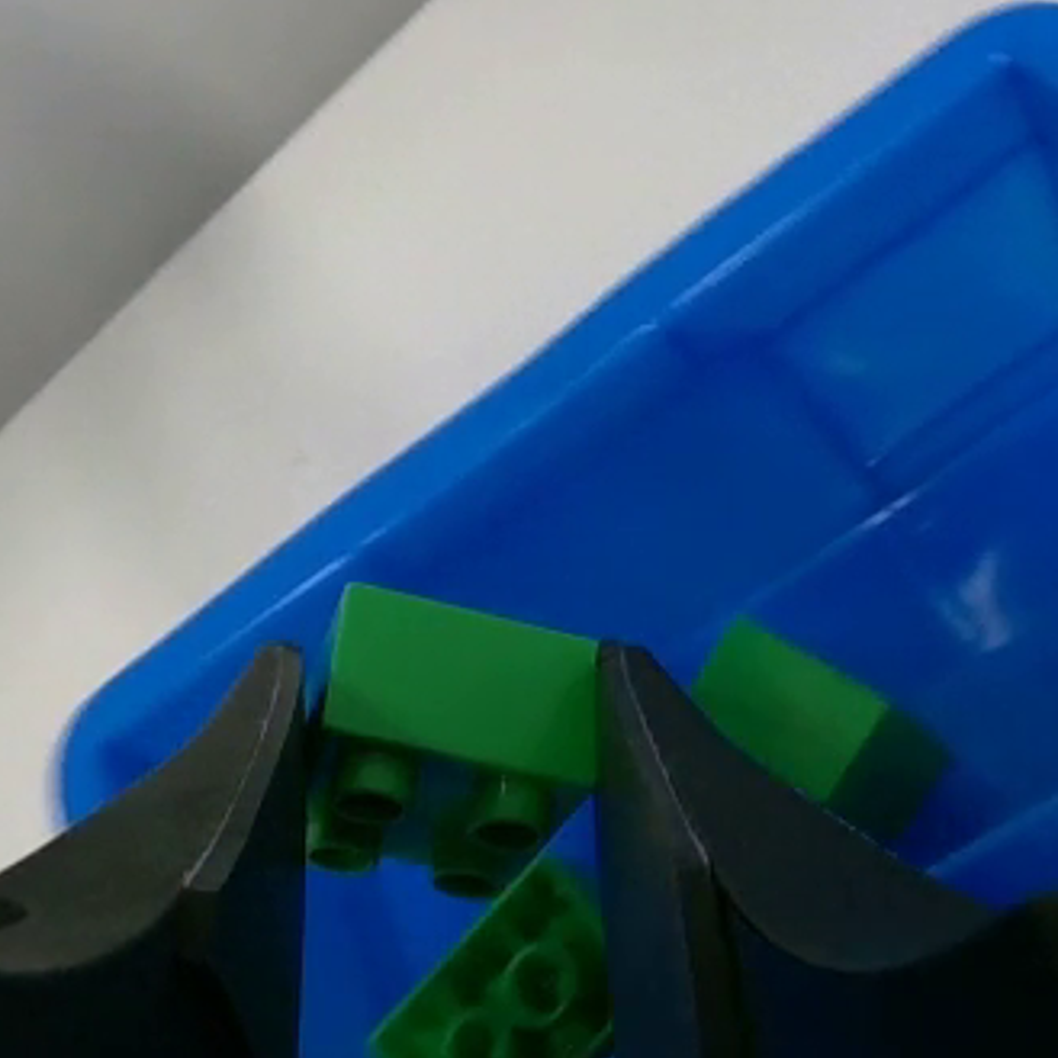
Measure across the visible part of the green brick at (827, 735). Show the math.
True size ≈ 4.3 cm
Edge pixels: (708, 658), (924, 797)
Size in pixels = √((924 − 708)² + (797 − 658)²) = 257 px
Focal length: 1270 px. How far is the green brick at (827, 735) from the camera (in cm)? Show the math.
Distance from the camera = focal length × true size ÷ size in pixels = 1270 × 4.3 ÷ 257 = 21.2 cm
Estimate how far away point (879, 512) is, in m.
0.241
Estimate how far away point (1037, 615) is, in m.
0.220
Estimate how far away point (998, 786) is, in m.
0.211
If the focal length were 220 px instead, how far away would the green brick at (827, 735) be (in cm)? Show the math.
Distance from the camera = focal length × true size ÷ size in pixels = 220 × 4.3 ÷ 257 = 3.7 cm
